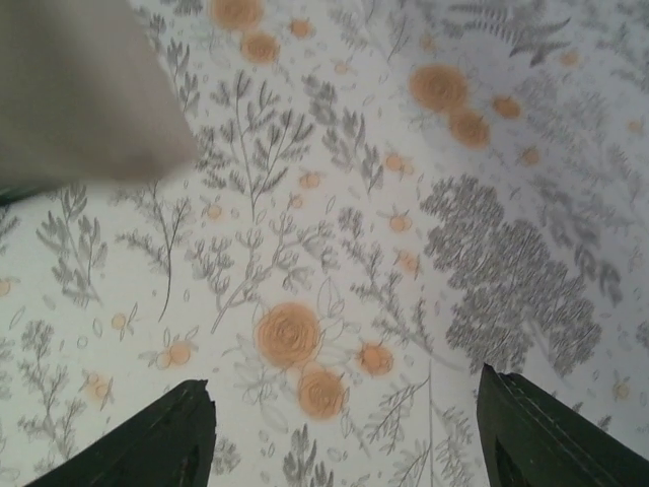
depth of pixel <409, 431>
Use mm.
256

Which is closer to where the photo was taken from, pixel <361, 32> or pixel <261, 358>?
pixel <261, 358>

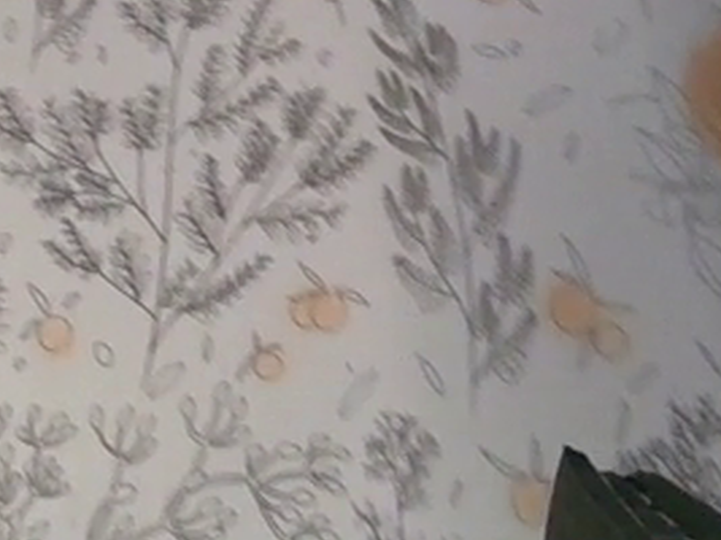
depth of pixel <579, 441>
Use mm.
298

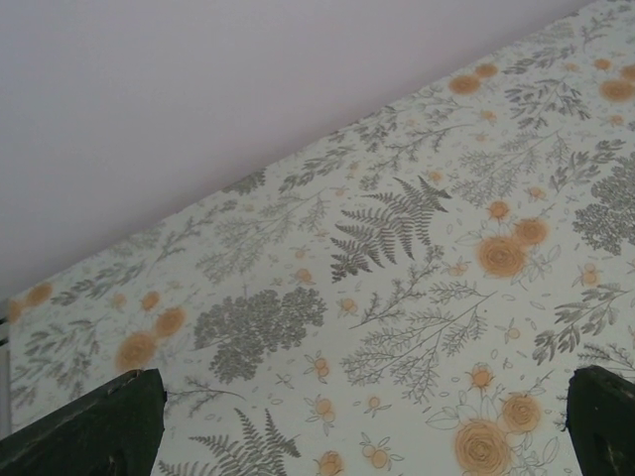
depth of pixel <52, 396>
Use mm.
427

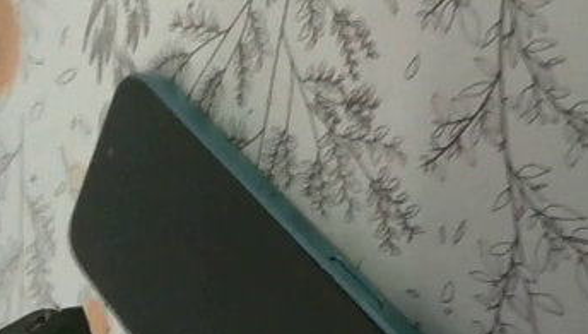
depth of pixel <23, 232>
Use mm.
301

